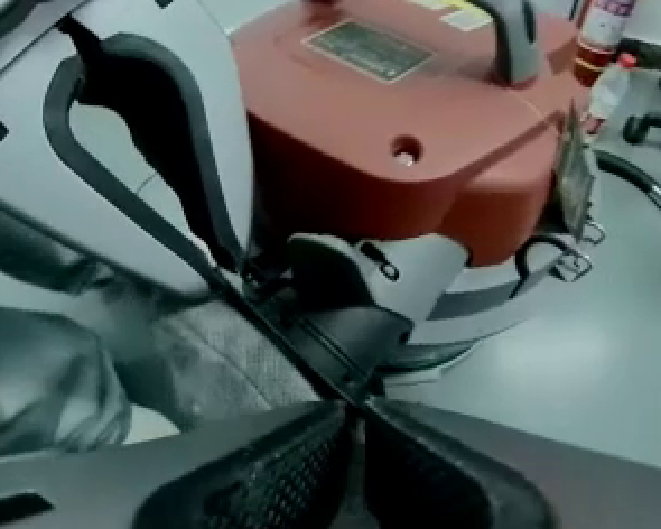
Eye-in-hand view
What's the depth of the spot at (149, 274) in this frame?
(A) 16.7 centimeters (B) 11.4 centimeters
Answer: (B)
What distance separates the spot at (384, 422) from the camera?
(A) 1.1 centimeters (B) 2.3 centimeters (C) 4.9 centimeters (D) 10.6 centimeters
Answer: (D)
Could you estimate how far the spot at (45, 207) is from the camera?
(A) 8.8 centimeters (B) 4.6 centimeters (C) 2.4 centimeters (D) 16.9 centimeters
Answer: (A)
